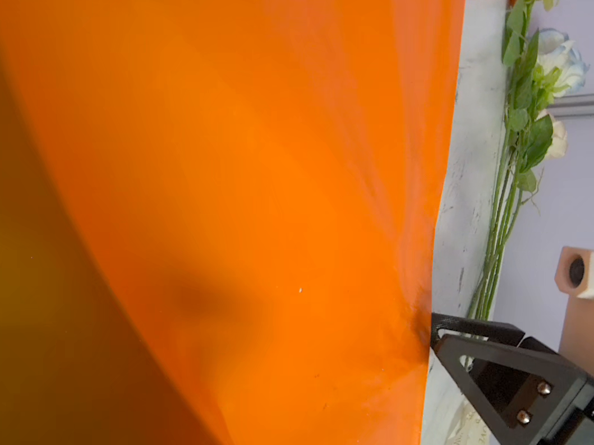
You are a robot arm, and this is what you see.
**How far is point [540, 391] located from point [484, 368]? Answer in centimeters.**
3.8 centimeters

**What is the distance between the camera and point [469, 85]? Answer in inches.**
13.5 inches

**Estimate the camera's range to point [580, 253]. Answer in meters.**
0.253 meters

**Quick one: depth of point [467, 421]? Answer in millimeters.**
509 millimeters

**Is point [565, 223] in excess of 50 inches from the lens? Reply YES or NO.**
NO

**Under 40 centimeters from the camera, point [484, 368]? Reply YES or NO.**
YES

